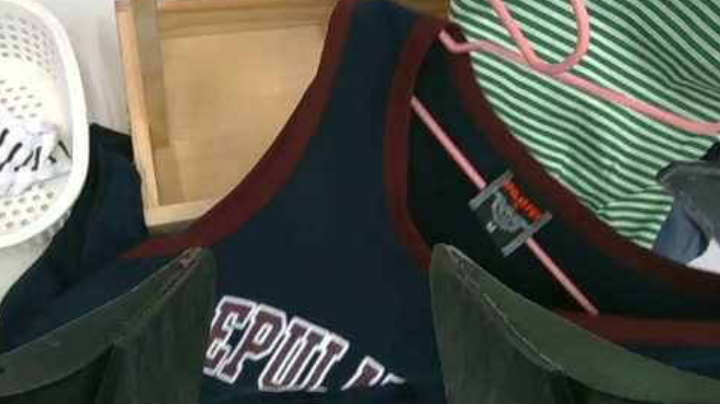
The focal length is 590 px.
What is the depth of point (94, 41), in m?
0.611
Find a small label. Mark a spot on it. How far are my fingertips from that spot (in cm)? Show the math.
Where the fingertips would meet: pixel (321, 261), depth ≈ 14.9 cm
Small label: pixel (510, 214), depth ≈ 36.3 cm
Ahead = object depth - fingertip depth = 36.3 - 14.9 = 21.4 cm
Right of the fingertips ≈ 11.8 cm
Down from the fingertips ≈ -0.2 cm
Distance = √(ahead² + right² + down²) = √(21.4² + 11.8² + (-0.2)²) = 24.4 cm
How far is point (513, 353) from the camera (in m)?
0.084
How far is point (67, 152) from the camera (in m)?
0.537
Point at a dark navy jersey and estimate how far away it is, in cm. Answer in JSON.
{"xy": [321, 357], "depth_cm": 41.8}
